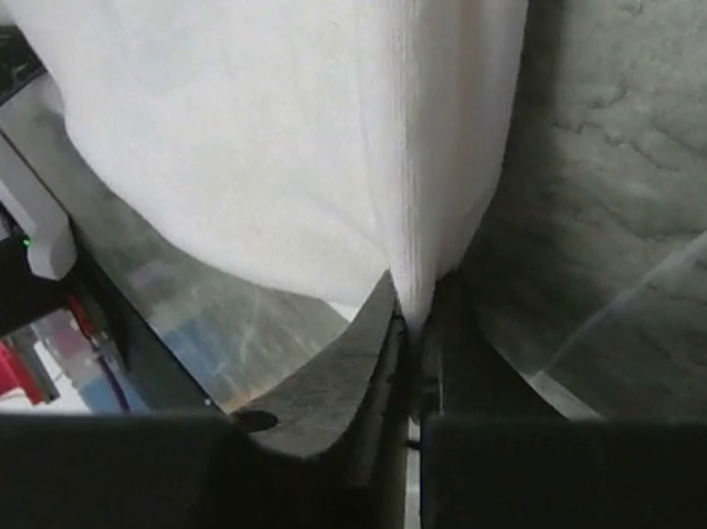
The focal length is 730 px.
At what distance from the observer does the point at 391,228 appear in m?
0.119

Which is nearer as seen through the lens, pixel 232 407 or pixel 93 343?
pixel 232 407

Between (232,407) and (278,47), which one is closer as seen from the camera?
(278,47)

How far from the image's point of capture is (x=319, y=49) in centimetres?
13.0

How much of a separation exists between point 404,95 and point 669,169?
3.8 cm

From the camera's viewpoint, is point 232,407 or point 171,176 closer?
point 171,176

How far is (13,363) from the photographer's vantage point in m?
1.395

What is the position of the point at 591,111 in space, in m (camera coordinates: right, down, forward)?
(0.033, -0.021, 0.098)

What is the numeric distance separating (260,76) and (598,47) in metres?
0.078

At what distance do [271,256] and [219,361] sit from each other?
176mm

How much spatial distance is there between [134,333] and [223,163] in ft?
1.066

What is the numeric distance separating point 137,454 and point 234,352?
286 mm

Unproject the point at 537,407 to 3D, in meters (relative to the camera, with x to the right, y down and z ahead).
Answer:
(0.020, 0.016, 0.080)

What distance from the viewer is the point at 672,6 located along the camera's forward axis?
79 millimetres

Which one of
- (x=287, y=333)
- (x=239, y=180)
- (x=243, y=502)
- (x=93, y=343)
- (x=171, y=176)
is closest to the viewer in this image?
(x=243, y=502)

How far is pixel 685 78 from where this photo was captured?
8.3cm

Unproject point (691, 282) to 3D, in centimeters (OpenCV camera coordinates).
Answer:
(4.8, 0.3, 9.8)

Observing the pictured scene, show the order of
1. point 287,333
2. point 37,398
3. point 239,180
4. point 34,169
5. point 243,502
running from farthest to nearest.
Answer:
point 37,398, point 34,169, point 287,333, point 239,180, point 243,502

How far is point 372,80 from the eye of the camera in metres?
0.104

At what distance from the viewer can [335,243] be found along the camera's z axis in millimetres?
159

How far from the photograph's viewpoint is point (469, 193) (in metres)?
0.114

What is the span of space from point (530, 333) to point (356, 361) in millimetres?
52

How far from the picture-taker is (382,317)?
0.377 ft
